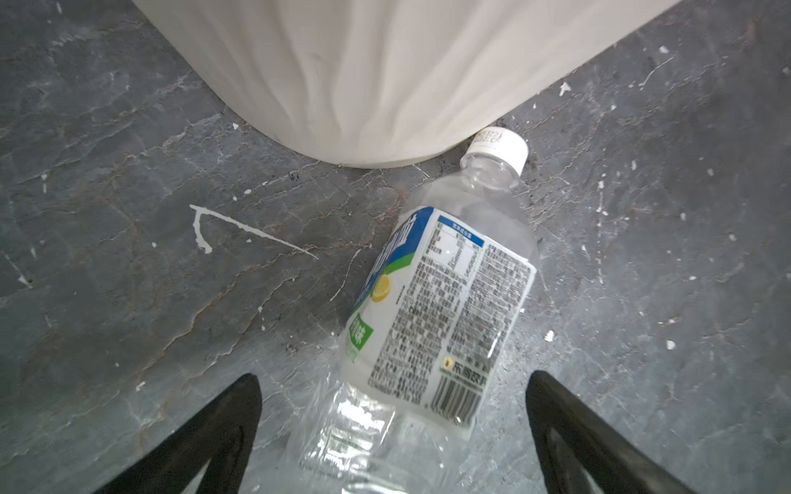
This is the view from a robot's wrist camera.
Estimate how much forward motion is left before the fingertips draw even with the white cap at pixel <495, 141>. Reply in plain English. Along the tool axis, the white cap at pixel <495, 141> sits beyond the tool tip by 8.3 cm.
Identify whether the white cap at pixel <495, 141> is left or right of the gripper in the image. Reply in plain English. In this image, the white cap at pixel <495, 141> sits on the gripper's right.
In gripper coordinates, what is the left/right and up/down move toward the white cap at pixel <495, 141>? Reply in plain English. In gripper coordinates, pointing the fingers straight at the white cap at pixel <495, 141> calls for a shift of 5.2 cm right and 6.4 cm up.
